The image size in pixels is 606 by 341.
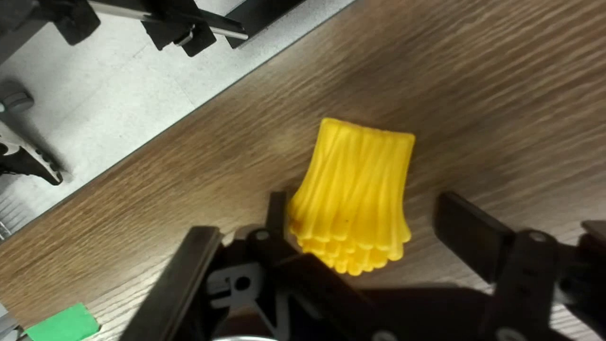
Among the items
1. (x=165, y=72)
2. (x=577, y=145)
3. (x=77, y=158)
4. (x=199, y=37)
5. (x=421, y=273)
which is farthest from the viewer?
(x=77, y=158)

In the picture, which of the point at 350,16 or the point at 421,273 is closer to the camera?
the point at 350,16

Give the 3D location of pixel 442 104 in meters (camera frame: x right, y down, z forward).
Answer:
(0.061, -0.030, 0.155)

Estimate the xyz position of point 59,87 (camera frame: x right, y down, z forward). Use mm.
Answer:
(-709, -245, 1004)

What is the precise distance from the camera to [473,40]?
0.474 ft

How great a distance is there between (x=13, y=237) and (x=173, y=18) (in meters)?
0.171

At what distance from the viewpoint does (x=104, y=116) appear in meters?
1.002

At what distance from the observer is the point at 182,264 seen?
0.102m

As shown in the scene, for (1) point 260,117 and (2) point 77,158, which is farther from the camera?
(2) point 77,158

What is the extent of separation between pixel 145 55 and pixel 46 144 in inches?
18.19

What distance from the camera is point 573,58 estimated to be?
140 mm

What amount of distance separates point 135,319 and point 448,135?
0.140 m

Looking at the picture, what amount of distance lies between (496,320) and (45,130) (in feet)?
4.247

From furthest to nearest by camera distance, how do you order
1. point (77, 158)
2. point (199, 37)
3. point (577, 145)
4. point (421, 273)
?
point (77, 158) → point (199, 37) → point (421, 273) → point (577, 145)

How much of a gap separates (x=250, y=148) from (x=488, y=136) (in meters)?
0.112

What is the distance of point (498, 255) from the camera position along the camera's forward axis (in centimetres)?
12.3

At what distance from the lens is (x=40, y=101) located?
103.1cm

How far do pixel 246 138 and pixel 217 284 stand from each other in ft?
0.276

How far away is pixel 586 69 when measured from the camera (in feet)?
0.462

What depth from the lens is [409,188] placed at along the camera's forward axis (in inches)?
6.67

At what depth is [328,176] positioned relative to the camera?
6.25 inches

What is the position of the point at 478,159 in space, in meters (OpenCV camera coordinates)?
(0.079, -0.006, 0.159)
